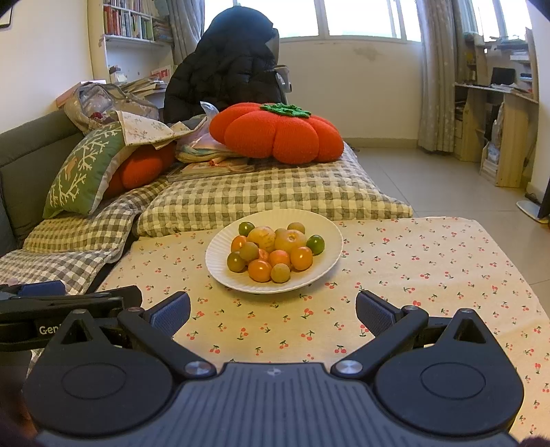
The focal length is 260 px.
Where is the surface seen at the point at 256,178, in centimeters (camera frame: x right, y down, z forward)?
(-3.8, -12.6, 57.3)

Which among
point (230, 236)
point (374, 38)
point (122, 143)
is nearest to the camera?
point (230, 236)

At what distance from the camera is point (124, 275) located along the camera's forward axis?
44.0 centimetres

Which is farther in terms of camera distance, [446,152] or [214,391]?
[446,152]

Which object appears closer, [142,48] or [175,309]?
[175,309]

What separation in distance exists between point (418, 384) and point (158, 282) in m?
0.44

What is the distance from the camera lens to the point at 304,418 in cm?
4.1

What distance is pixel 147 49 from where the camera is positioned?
1583 mm

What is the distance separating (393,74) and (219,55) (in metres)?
1.65

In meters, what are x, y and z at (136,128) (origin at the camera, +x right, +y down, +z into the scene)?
(-0.397, -0.306, 0.624)

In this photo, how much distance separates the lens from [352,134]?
2220 millimetres

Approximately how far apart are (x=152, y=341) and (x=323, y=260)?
1.036 feet

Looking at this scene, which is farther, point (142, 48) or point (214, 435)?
point (142, 48)

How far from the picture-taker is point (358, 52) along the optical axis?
70.61 inches

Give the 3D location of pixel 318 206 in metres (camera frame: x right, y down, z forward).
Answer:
(0.091, -0.055, 0.500)

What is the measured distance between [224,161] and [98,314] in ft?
2.16

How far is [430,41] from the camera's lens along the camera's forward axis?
1.39m

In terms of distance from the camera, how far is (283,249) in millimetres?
384

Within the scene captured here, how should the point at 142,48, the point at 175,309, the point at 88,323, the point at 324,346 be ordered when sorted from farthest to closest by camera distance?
the point at 142,48, the point at 324,346, the point at 175,309, the point at 88,323

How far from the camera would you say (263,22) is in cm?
109.1

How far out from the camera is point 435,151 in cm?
201.5

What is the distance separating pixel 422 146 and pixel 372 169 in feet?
2.48

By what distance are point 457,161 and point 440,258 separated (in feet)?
6.86
